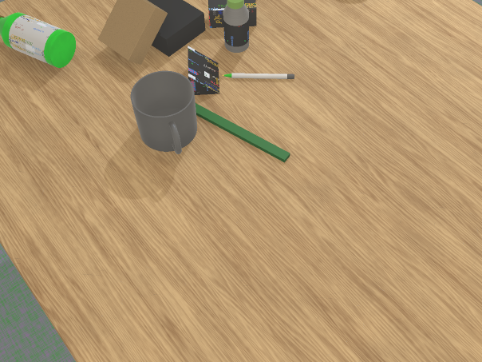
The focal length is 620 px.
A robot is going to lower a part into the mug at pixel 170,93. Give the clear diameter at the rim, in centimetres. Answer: 10cm
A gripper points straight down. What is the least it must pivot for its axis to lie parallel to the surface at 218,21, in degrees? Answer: 0°
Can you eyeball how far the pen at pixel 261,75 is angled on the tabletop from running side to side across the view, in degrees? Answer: 2°
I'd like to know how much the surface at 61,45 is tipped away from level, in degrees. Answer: 90°
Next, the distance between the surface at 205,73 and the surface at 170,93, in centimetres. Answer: 9cm
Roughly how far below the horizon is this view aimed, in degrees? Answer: 55°
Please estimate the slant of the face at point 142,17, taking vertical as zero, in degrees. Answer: 48°
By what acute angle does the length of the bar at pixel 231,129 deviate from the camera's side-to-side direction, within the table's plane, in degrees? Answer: 35°
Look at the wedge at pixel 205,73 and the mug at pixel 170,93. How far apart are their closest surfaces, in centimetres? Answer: 3cm
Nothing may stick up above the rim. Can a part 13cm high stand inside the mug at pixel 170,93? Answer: No
